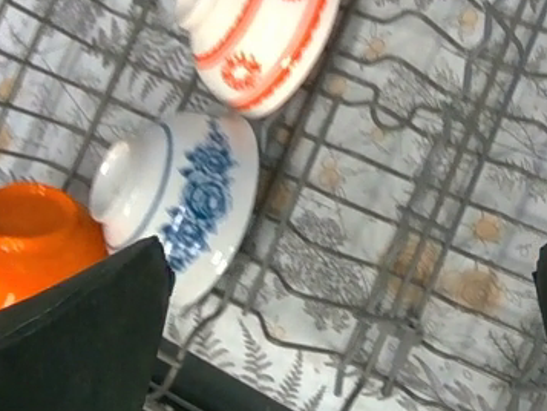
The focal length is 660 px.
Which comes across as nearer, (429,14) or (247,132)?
(247,132)

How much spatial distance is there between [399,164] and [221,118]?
0.11 metres

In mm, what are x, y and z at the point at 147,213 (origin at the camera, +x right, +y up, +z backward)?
(-63, -4, -352)

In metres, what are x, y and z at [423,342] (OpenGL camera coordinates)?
(0.089, -0.080, -0.386)

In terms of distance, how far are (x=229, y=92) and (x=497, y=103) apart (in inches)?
6.41

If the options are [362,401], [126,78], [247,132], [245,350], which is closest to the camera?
[247,132]

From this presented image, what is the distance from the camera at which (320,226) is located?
1.386 ft

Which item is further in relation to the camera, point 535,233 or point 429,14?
point 429,14

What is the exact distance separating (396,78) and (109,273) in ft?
1.07

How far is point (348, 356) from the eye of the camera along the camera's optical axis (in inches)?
15.78

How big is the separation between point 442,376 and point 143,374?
28.9 cm

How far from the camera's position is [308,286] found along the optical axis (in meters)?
0.42

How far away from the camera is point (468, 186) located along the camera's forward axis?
386 mm

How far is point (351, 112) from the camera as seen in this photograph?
0.42 meters

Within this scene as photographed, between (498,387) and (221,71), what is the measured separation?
0.24 metres

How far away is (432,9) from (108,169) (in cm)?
22.2

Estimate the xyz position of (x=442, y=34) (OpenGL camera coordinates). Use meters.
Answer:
(0.101, 0.103, -0.385)

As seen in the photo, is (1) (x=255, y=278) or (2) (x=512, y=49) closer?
(2) (x=512, y=49)

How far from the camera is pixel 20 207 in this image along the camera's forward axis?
15.38 inches

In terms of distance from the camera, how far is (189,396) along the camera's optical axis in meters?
0.45

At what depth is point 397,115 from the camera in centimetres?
40.5

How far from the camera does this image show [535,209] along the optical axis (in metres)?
0.38

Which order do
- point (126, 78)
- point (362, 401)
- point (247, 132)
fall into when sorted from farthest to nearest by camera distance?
point (126, 78) > point (362, 401) > point (247, 132)
